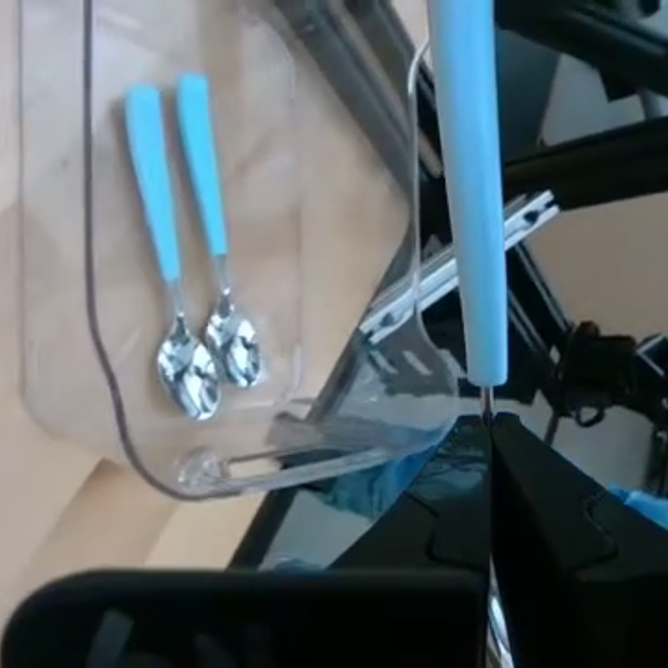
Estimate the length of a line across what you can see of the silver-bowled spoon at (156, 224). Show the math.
Physical size ≈ 15.7 cm
Opposite edges: (128, 91), (198, 418)
Apparent size = sqrt((198 - 128)^2 + (418 - 91)^2) = 334 px
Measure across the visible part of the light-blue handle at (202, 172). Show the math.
Physical size ≈ 8.9 cm
Opposite edges: (189, 74), (213, 252)
Apparent size = sqrt((213 - 189)^2 + (252 - 74)^2) = 180 px
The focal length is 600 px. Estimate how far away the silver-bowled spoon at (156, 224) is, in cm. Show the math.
Depth = focal length * physical size / apparent size = 600 * 15.7 / 334 = 28.2 cm
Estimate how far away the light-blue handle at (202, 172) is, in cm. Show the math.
Depth = focal length * physical size / apparent size = 600 * 8.9 / 180 = 29.7 cm
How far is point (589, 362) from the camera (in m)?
0.590
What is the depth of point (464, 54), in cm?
9.3
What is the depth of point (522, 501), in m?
0.073
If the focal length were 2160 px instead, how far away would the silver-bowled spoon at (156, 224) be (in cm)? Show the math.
Depth = focal length * physical size / apparent size = 2160 * 15.7 / 334 = 101.5 cm
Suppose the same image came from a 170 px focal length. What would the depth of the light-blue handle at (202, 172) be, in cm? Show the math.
Depth = focal length * physical size / apparent size = 170 * 8.9 / 180 = 8.4 cm
